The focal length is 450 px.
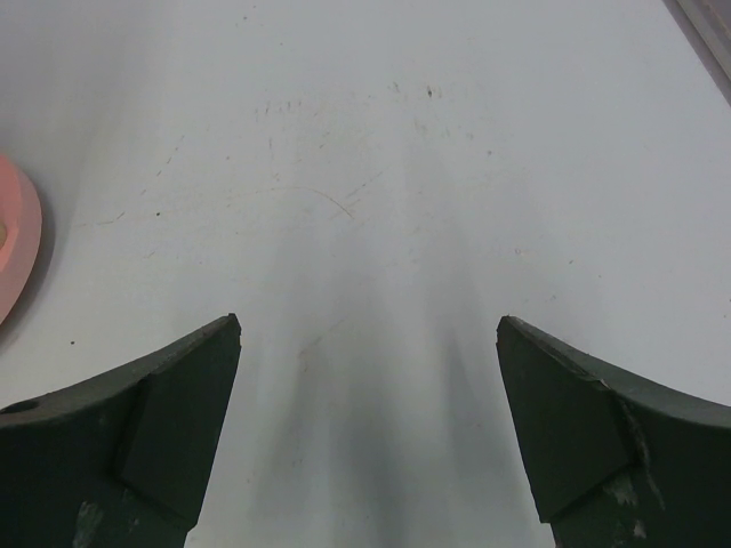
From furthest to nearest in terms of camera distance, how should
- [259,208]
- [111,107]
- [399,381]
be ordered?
[111,107], [259,208], [399,381]

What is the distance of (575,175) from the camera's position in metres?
0.250

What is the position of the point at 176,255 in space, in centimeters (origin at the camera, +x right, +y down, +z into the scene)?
(-10.8, -1.2, 24.7)

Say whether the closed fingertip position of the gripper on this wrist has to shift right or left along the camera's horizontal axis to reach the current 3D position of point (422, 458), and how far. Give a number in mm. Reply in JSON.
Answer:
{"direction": "right", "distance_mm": 23}

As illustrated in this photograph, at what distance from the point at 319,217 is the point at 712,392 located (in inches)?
8.06

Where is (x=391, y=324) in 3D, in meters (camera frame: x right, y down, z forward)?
(0.010, 0.023, 0.218)

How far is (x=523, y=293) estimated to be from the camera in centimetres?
22.0

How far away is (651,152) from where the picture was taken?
0.253 metres

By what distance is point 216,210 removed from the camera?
0.850ft

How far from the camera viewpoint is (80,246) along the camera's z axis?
0.256 meters

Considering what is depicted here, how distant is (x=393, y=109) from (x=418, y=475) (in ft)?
0.704

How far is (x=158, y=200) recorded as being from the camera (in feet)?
0.873

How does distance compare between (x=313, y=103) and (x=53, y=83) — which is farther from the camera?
(x=53, y=83)

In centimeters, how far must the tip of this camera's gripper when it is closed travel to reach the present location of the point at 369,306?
7.4

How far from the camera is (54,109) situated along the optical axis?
1.025 ft

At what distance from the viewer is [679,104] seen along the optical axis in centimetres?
26.8

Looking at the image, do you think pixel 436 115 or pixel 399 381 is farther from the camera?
pixel 436 115

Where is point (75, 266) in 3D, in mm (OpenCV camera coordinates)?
(-166, -6, 250)

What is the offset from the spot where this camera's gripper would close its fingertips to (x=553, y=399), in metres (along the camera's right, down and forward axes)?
(0.044, 0.012, -0.046)

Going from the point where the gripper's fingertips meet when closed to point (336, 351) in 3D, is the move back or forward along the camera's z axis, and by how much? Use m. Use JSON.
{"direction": "forward", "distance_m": 0.065}

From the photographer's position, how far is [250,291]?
23.3 cm

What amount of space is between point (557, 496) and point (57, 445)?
0.100 meters

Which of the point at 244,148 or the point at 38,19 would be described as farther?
the point at 38,19

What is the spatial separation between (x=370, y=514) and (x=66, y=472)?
14.1cm

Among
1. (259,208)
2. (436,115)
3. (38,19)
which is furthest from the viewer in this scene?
(38,19)

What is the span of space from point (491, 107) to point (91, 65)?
0.295 m

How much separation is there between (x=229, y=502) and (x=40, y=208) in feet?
0.655
